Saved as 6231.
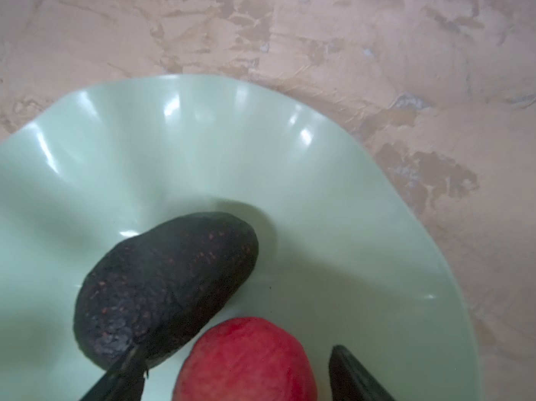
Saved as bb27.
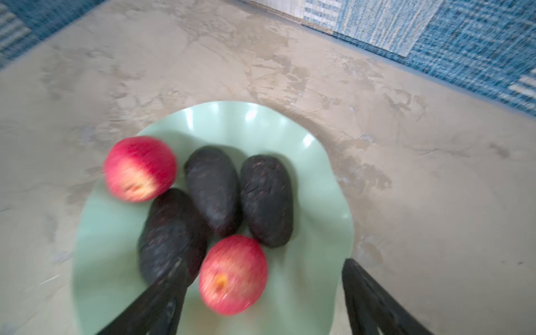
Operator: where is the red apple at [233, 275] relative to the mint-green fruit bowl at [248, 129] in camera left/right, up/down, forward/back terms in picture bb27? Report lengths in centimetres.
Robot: 0.7cm left, 12.0cm down, 6.3cm back
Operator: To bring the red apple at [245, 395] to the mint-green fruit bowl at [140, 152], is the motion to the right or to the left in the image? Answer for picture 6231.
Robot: Left
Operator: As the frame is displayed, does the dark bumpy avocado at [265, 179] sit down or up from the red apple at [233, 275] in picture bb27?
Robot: Up
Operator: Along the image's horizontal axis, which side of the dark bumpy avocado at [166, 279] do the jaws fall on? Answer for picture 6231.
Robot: Right
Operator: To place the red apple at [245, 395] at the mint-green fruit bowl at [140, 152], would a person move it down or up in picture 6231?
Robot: Up
